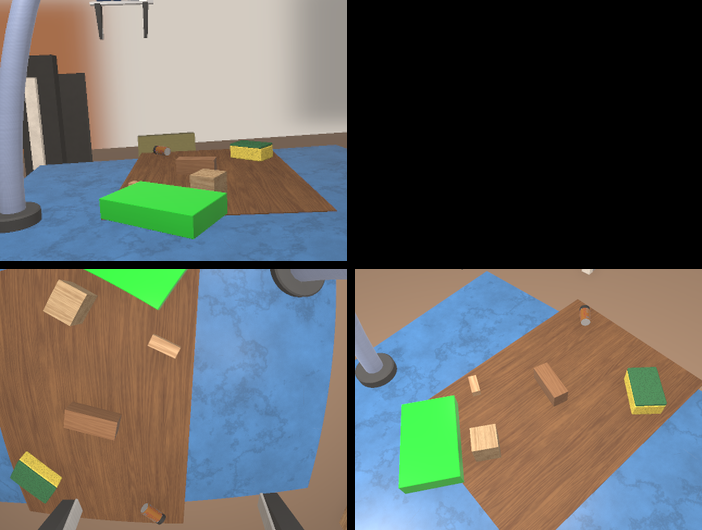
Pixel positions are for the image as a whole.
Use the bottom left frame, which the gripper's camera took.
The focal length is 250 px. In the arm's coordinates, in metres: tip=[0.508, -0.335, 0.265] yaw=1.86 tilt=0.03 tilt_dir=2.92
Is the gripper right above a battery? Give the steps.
Battery: pixel (153, 513)
Spot straight below the gripper: (173, 358)
Offset right in the picture ≈ -0.064 m
Offset up in the picture ≈ -0.301 m
Picture right, in the arm's axes = (cos(yaw), sin(yaw)) = (cos(1.86), sin(1.86)) = (-0.285, 0.958)
Picture up, in the arm's axes = (-sin(yaw), cos(yaw)) = (-0.958, -0.285)
Move = offset right · picture right + offset up · picture up = -0.064 · (-0.285, 0.958) + (-0.301) · (-0.958, -0.285) = (0.307, 0.024) m
New position = tip + move = (0.508, -0.335) + (0.307, 0.024) = (0.815, -0.311) m
Distance to move = √(0.307² + 0.024²) = 0.308 m
Lined up (within 0.02 m)? 0.308 ≥ 0.02, so no
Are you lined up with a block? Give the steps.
Block: pixel (164, 346)
Spot straight below the gripper: (173, 358)
Offset right in the picture ≈ -0.012 m
Offset up in the picture ≈ 0.022 m
Picture right, in the arm's axes = (cos(yaw), sin(yaw)) = (cos(1.86), sin(1.86)) = (-0.285, 0.958)
Picture up, in the arm's axes = (-sin(yaw), cos(yaw)) = (-0.958, -0.285)
Move = offset right · picture right + offset up · picture up = -0.012 · (-0.285, 0.958) + 0.022 · (-0.958, -0.285) = (-0.018, -0.018) m
New position = tip + move = (0.508, -0.335) + (-0.018, -0.018) = (0.490, -0.353) m
Distance to move = √((-0.018)² + (-0.018)²) = 0.025 m
Lined up (within 0.02 m)? 0.025 ≥ 0.02, so no
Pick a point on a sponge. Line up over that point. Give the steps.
Sponge: pixel (36, 477)
Spot straight below the gripper: (173, 358)
Offset right in the picture ≈ -0.287 m
Offset up in the picture ≈ -0.189 m
Picture right, in the arm's axes = (cos(yaw), sin(yaw)) = (cos(1.86), sin(1.86)) = (-0.285, 0.958)
Picture up, in the arm's axes = (-sin(yaw), cos(yaw)) = (-0.958, -0.285)
Move = offset right · picture right + offset up · picture up = -0.287 · (-0.285, 0.958) + (-0.189) · (-0.958, -0.285) = (0.263, -0.221) m
New position = tip + move = (0.508, -0.335) + (0.263, -0.221) = (0.771, -0.556) m
Distance to move = √(0.263² + (-0.221)²) = 0.344 m
Lined up already (within 0.02 m)? 0.344 ≥ 0.02, so no
